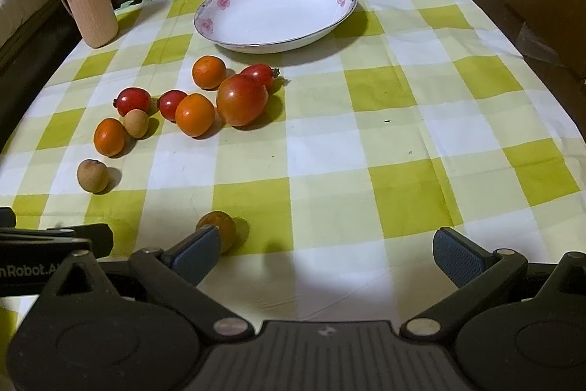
farthest of the plate and the orange fruit - The plate.
